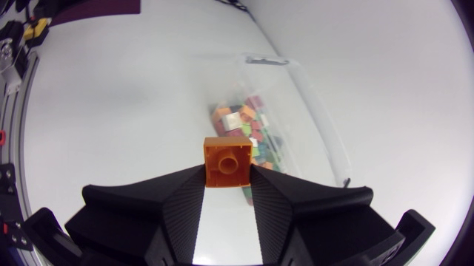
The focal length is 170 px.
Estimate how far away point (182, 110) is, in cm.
35.2
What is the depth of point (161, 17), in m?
0.442
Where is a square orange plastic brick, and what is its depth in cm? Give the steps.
Position in the image: (227, 150)
Edges: (205, 162), (249, 162)
Size in the image = 249 - 205 = 44 px
True size: about 3.0 cm
Distance from the camera = focal length * true size / size in the image = 170 * 3.0 / 44 = 11.6 cm
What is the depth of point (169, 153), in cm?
30.1
